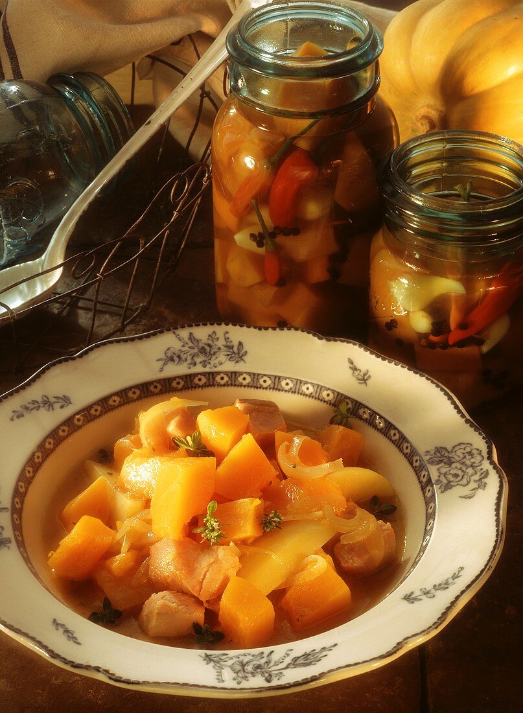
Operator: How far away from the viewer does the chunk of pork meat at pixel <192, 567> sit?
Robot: The camera is 53.1 centimetres from the chunk of pork meat at pixel <192, 567>.
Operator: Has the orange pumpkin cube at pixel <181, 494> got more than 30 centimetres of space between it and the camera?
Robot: Yes.
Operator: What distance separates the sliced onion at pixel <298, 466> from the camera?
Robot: The depth is 56.9 centimetres.
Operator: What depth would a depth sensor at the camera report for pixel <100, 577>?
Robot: The depth is 54.3 centimetres.
